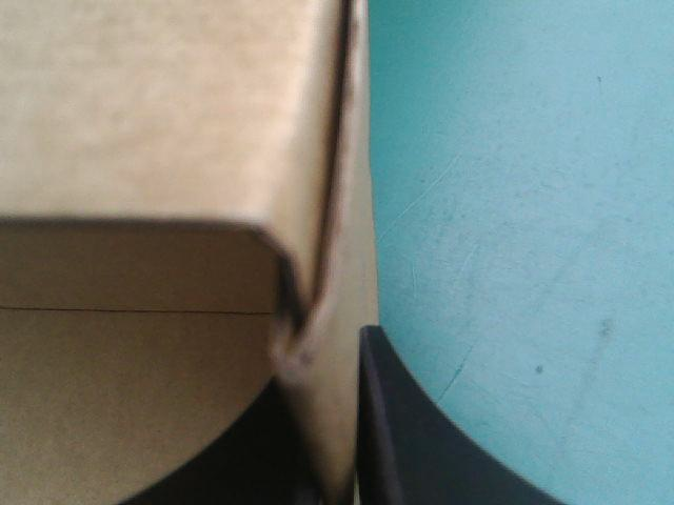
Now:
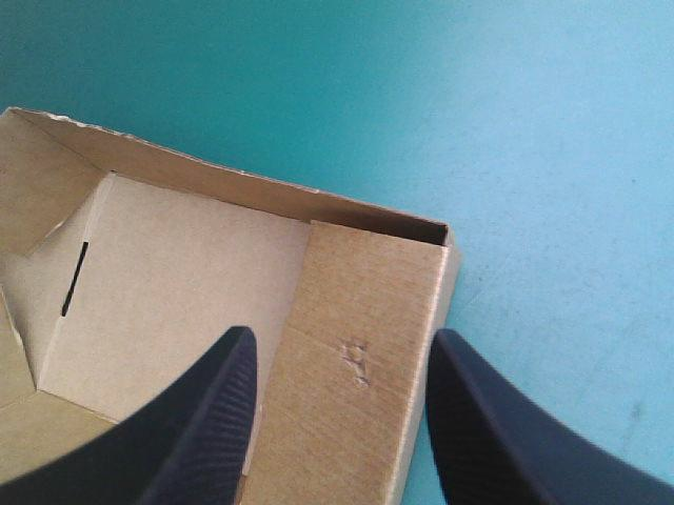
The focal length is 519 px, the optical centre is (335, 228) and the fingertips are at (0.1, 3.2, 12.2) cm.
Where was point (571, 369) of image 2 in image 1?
[524, 279]
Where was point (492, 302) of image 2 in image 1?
[434, 205]
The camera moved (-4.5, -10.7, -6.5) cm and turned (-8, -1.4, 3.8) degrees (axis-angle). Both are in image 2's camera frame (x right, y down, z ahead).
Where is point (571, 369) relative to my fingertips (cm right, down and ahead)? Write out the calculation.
In image 1: (524, 279)
Lens distortion: small
With the camera's turn undone = (524, 279) rotated by (8, 1.4, -3.8) degrees = (539, 193)
Shift in y = 193 − 369 = -176 px
Pixels from centre = 193 − 228 = -35 px
Depth = (focal length × move down − pixels from centre × move ahead) / shift = (519 × (-10.7) − (-35) × (-6.5)) / (-176) = (-5553.3 − 227.5) / (-176) = -5780.8 / (-176) = 32.8 cm
Right of the camera ≈ 14.7 cm
Down from the camera ≈ 8.9 cm
From the fingertips = (right, down, depth) − fingertips = (14.7, 8.9, 32.8) − (0.1, 3.2, 12.2) = (14.6, 5.7, 20.6) cm
Would closing now pinch that exact spot? no
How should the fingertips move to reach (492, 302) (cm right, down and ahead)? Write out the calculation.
In image 1: (434, 205)
Lens distortion: small
With the camera's turn undone = (434, 205) rotated by (8, 1.4, -3.8) degrees = (445, 124)
Shift in y = 124 − 302 = -178 px
Pixels from centre = 124 − 228 = -104 px
Depth = (focal length × move down − pixels from centre × move ahead) / shift = (519 × (-10.7) − (-104) × (-6.5)) / (-178) = (-5553.3 − 676) / (-178) = -6229.3 / (-178) = 35.0 cm
Right of the camera = (x − centre x) × depth / focal length = (492 − 335) × 35.0 / 519 = 10.6 cm
Down from the camera = (y − centre y) × depth / focal length = (302 − 228) × 35.0 / 519 = 5.0 cm
From the fingertips = (right, down, depth) − fingertips = (10.6, 5.0, 35.0) − (0.1, 3.2, 12.2) = (10.5, 1.8, 22.8) cm
Would closing now pinch that exact spot? no
